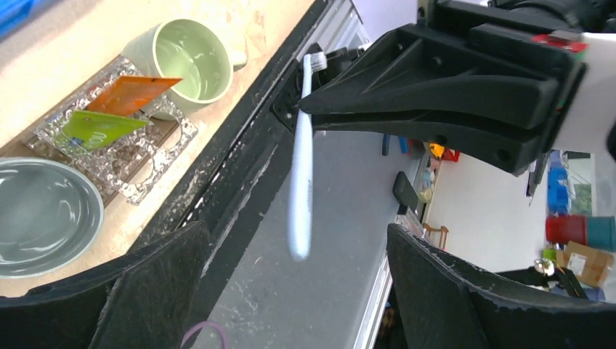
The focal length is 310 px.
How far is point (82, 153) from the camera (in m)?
0.260
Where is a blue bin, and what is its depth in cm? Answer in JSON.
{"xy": [599, 225], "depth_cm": 210.4}
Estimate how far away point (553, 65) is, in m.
0.129
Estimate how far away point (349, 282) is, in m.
0.702
